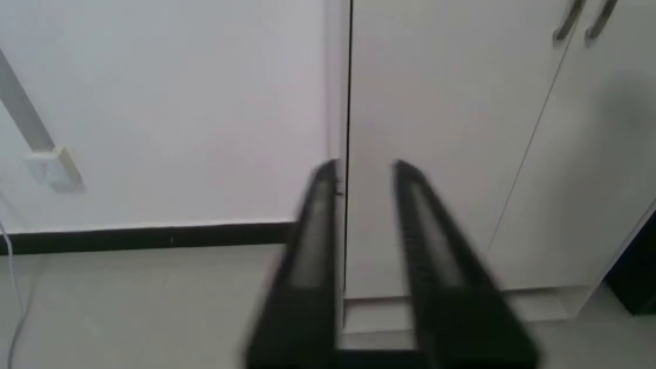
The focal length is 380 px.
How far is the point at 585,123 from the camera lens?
43.1 cm

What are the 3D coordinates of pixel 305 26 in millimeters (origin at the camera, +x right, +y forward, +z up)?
(-34, 571, 238)

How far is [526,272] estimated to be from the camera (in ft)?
2.00

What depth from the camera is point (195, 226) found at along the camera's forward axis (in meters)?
0.80

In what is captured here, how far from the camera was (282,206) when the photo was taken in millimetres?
789

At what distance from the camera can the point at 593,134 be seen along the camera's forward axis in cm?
44.1

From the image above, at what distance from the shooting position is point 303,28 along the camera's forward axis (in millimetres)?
572

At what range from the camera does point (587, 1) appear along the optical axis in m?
0.35

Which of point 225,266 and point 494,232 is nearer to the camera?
point 494,232

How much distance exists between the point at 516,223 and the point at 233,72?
48.3 cm

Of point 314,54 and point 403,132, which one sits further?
point 314,54

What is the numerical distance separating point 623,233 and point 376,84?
0.47 metres

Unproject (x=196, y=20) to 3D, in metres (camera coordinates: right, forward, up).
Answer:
(-0.194, 0.560, 0.242)

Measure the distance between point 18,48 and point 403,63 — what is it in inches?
22.60

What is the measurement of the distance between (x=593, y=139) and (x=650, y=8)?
5.76 inches

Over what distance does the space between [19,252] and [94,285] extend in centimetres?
19.5

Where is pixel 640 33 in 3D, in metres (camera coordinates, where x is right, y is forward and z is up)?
(0.316, 0.373, 0.153)

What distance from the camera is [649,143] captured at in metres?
0.46

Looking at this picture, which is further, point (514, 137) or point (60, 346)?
point (60, 346)

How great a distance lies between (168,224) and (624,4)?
31.54 inches

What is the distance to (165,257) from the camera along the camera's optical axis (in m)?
0.82
